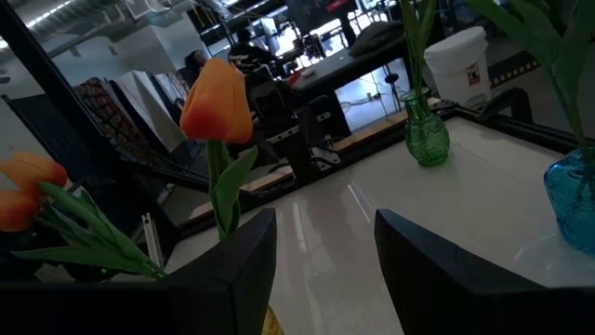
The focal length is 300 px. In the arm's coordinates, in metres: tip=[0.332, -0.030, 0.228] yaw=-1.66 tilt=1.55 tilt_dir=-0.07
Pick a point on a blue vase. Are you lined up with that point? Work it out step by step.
Blue vase: at (569, 178)
Going straight down, the gripper lands: below the image
Gap right in the image: about 0.195 m
Gap up in the image: about 0.164 m
Image right, in the arm's axes = (cos(yaw), sin(yaw)) = (cos(-1.66), sin(-1.66)) = (-0.089, -0.996)
Image up, in the arm's axes = (-sin(yaw), cos(yaw)) = (0.996, -0.089)
Move = gap right * image right + gap up * image up = 0.195 * (-0.089, -0.996) + 0.164 * (0.996, -0.089) = (0.146, -0.209) m
Target = tip + move = (0.332, -0.030) + (0.146, -0.209) = (0.478, -0.239) m
Distance to move = sqrt(0.146^2 + (-0.209)^2) = 0.255 m
Lined up (within 0.02 m)? 0.255 >= 0.02, so no
